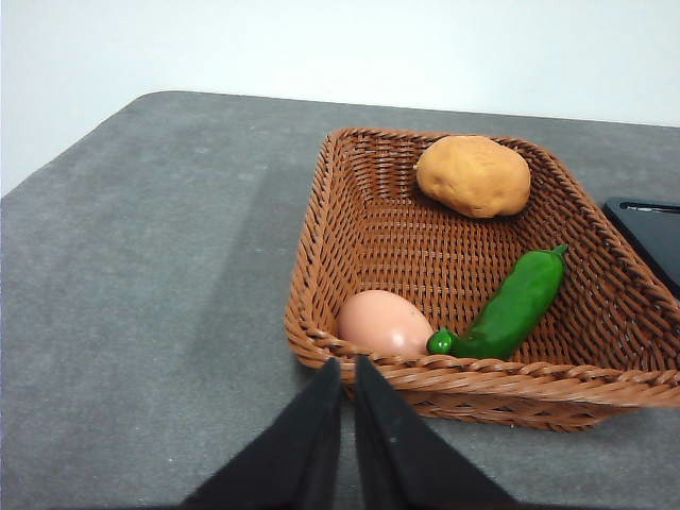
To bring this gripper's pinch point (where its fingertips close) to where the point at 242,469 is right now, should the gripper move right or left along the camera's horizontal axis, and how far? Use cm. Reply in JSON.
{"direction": "left", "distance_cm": 1.7}

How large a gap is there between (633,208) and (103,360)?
47.2 cm

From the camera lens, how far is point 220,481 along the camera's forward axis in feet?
0.236

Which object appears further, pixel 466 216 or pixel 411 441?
pixel 466 216

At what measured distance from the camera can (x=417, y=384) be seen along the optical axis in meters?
0.198

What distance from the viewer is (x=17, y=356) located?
0.894 ft

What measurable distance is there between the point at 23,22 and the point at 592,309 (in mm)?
777

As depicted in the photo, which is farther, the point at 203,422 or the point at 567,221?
the point at 567,221

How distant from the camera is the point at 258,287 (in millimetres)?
340

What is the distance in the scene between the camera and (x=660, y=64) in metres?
0.689

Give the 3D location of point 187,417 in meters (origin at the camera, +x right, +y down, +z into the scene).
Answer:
(-0.082, 0.082, 0.246)

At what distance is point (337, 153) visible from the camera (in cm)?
39.7

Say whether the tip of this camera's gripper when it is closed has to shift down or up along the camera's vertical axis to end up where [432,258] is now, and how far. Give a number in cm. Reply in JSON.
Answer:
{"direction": "up", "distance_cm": 2.7}

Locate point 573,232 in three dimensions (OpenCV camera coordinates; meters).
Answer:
(0.155, -0.016, 0.333)

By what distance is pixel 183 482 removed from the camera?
0.218 m

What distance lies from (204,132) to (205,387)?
0.406 m

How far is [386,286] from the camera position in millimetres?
334

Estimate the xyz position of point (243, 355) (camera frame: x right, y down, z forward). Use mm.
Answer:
(-61, 59, 285)

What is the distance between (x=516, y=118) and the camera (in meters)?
0.721

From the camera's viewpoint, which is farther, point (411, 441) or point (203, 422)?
point (203, 422)

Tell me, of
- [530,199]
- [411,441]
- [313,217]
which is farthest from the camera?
[530,199]

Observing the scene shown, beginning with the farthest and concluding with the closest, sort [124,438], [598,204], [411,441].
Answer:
[598,204] → [124,438] → [411,441]

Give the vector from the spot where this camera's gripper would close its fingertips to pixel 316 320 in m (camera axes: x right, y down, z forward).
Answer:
(-0.016, 0.002, 0.110)

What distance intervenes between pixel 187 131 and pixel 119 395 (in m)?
0.410

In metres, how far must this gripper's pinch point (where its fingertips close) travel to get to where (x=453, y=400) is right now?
0.126

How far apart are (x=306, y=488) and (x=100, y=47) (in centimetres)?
76.7

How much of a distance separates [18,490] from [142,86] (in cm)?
63.2
